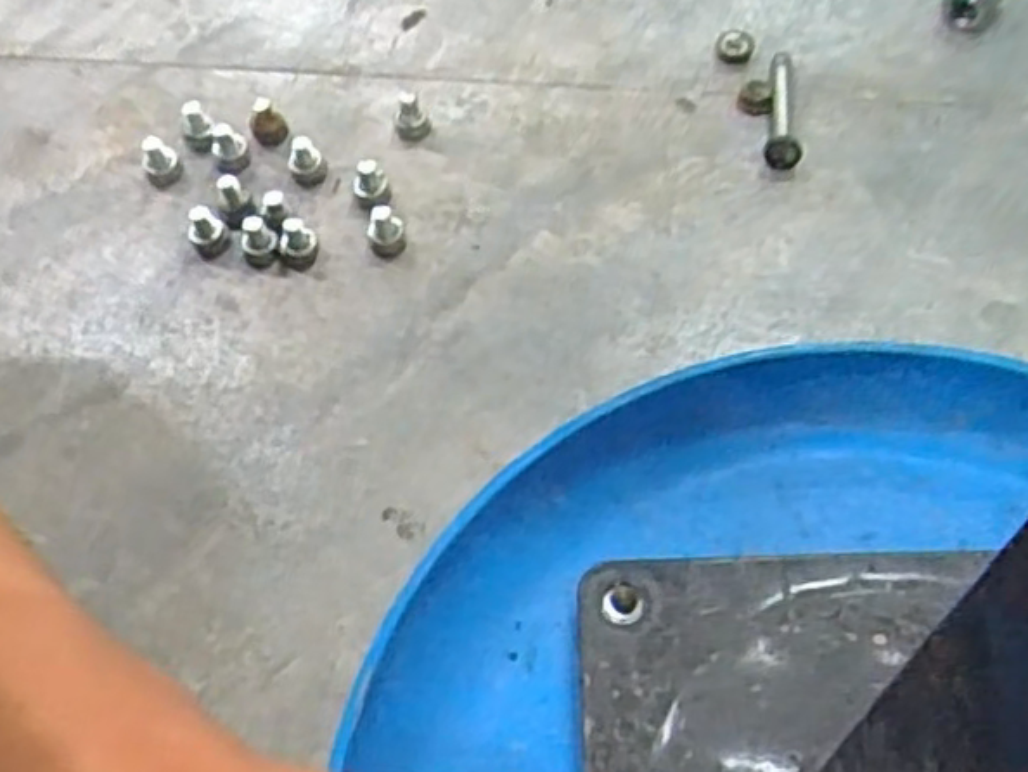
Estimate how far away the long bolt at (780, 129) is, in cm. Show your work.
Edge pixels: (783, 52), (782, 172)
True size ≈ 4.7 cm
Size in pixels = √((783 − 782)² + (172 − 52)²) = 120 px
Focal length ≈ 1080 px
Distance from the camera = focal length × true size / size in pixels = 1080 × 4.7 / 120 = 42.3 cm
